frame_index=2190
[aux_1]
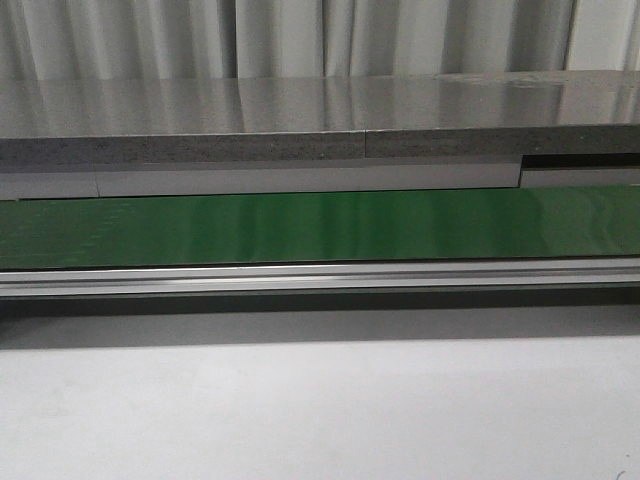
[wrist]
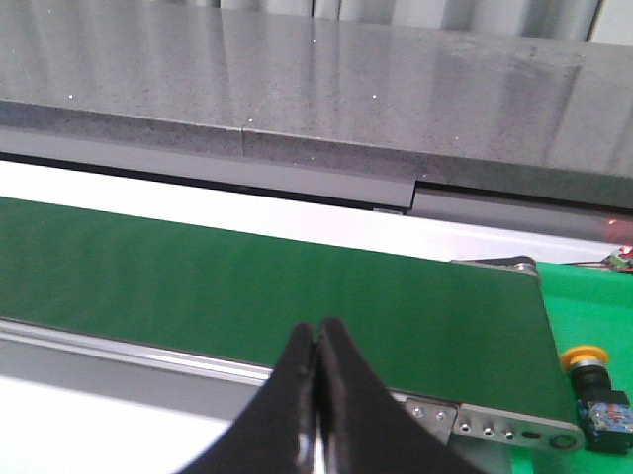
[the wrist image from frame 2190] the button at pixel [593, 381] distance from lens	38.8 centimetres
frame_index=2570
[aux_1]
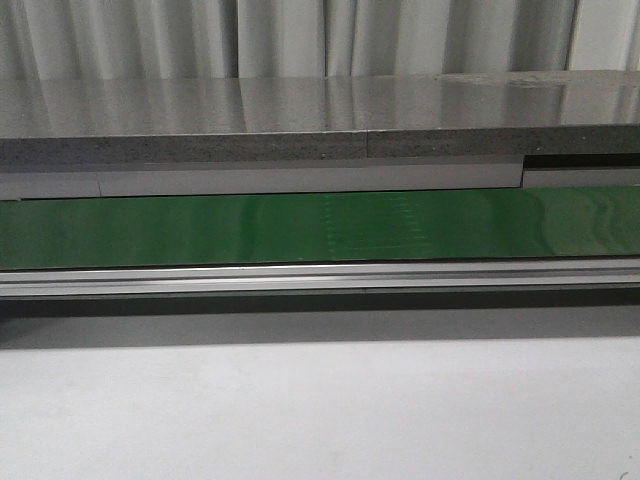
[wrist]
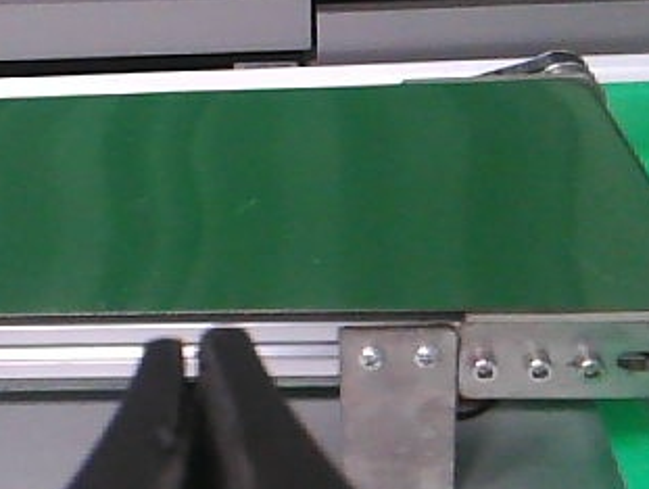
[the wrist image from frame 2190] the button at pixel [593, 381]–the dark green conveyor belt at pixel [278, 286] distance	26.1 centimetres
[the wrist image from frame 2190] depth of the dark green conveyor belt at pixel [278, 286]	40.6 centimetres
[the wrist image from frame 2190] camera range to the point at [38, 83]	67.3 centimetres
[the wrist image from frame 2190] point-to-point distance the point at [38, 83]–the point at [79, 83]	5.4 centimetres
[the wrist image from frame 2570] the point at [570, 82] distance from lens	42.5 centimetres
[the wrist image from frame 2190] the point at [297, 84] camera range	72.0 centimetres
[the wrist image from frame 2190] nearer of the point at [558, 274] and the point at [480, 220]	the point at [558, 274]
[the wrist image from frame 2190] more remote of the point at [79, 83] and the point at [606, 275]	the point at [79, 83]
